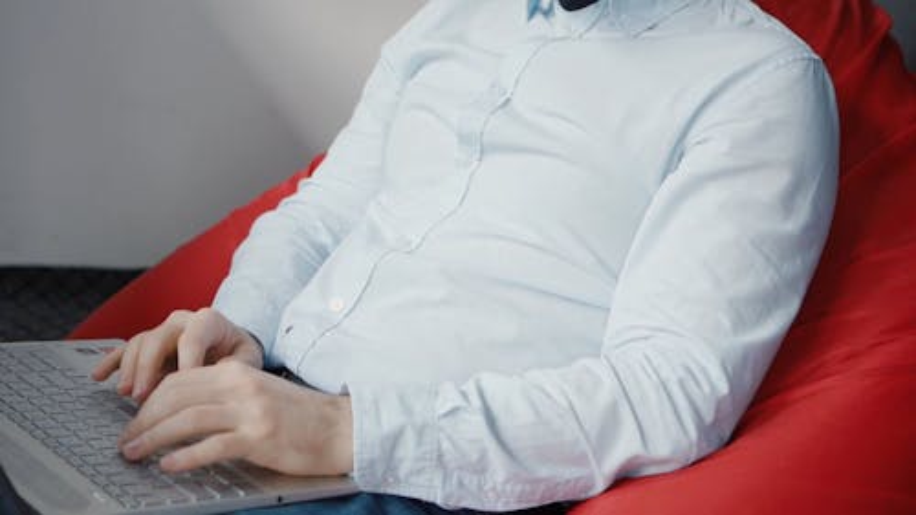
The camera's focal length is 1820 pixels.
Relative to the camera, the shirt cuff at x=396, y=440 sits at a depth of 155.9 cm.
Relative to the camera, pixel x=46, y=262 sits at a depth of 273.8 cm.
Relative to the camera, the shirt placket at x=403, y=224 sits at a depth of 188.0 cm.
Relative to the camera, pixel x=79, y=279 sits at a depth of 277.6 cm.
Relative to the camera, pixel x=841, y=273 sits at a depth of 183.4 cm.
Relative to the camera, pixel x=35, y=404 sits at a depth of 163.0 cm.
